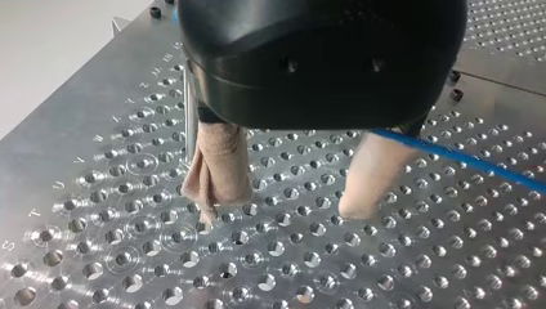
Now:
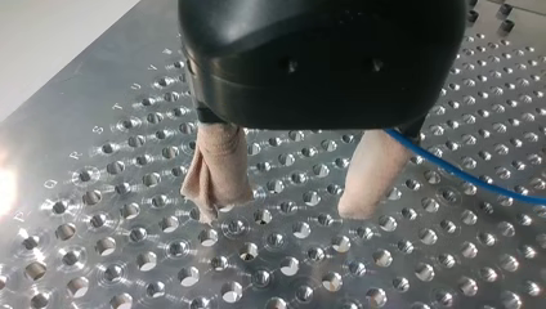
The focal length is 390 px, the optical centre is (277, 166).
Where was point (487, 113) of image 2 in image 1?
[439, 198]
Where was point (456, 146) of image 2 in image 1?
[410, 240]
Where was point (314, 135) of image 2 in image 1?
[260, 236]
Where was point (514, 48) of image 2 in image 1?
[464, 120]
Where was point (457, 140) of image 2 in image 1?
[411, 234]
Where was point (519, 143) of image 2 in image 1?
[473, 232]
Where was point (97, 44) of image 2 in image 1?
[17, 132]
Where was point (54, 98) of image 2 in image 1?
out of view
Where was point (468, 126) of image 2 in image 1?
[421, 215]
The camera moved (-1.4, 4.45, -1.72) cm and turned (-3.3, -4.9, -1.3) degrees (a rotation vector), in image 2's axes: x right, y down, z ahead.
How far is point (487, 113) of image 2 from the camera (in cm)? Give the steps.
Same point in image 1: (439, 198)
Lens distortion: small
Corrected for the turn = (439, 198) rotated by (3.3, 4.9, 1.3) degrees = (478, 180)
Parallax in y = 180 - 113 = 67 px
Pixels from centre = 180 - 166 = 14 px
Depth = (focal length × move down - pixels from centre × move ahead) / parallax = (390 × 4.45 - 14 × (-1.72)) / 67 = (1735.5 - (-24.08)) / 67 = 1759.58 / 67 = 26.3 cm
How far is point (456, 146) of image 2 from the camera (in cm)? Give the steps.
Same point in image 1: (410, 240)
Lens distortion: small
Corrected for the turn = (410, 240) rotated by (3.3, 4.9, 1.3) degrees = (445, 222)
Parallax in y = 222 - 146 = 76 px
Pixels from centre = 222 - 166 = 56 px
Depth = (focal length × move down - pixels from centre × move ahead) / parallax = (390 × 4.45 - 56 × (-1.72)) / 76 = (1735.5 - (-96.32)) / 76 = 1831.82 / 76 = 24.1 cm
